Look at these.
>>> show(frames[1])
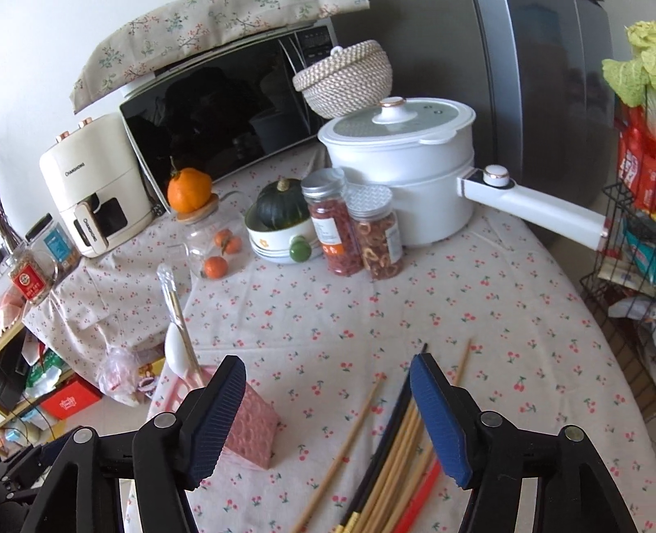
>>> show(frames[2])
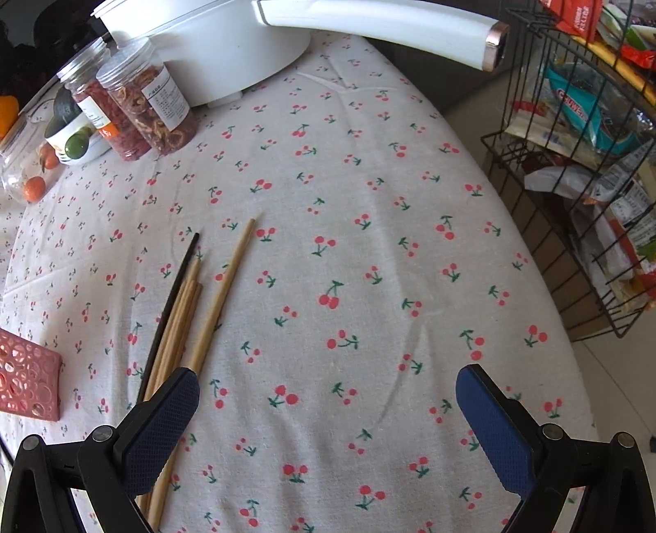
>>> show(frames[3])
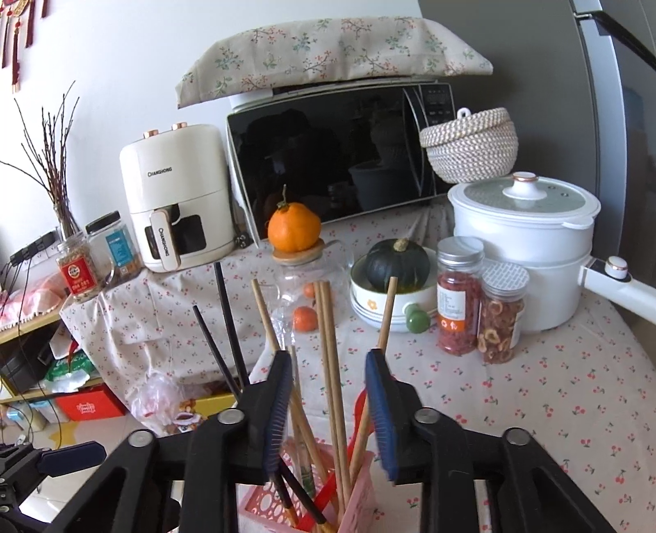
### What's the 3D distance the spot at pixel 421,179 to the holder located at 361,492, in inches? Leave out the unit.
22.5

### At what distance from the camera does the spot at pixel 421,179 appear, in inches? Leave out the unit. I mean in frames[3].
23.1

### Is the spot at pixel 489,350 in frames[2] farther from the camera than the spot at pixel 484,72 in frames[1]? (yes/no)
no

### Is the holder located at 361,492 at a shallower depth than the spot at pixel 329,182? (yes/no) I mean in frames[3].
yes

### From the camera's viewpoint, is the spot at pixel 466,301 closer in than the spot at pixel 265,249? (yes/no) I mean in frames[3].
yes

